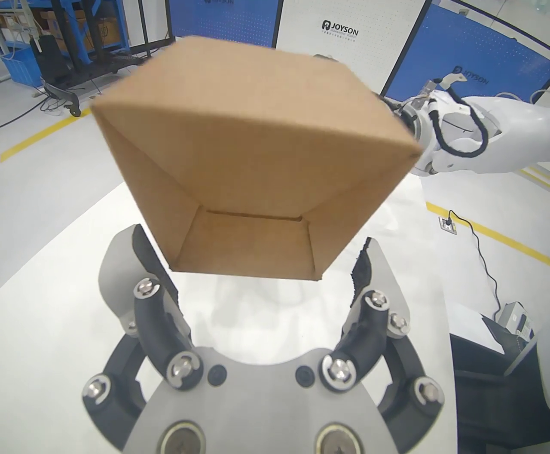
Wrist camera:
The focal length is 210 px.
[request] How far away from the viewer does the surface at column 74, row 424 sit?
[reply] Roughly 0.17 m from the viewpoint.
[request] Can you tell if the surface at column 421, row 115 is closer to the camera than the surface at column 468, row 51?
[reply] yes
[request] For this photo, is the surface at column 204, row 232 or the surface at column 57, row 114 closer to the camera?
[reply] That's the surface at column 204, row 232.
[request] How far off is the surface at column 475, row 215 from the surface at column 57, row 114?
[reply] Approximately 3.36 m.
[request] What is the depth value of the surface at column 63, row 108?
[reply] It's 1.52 m away.
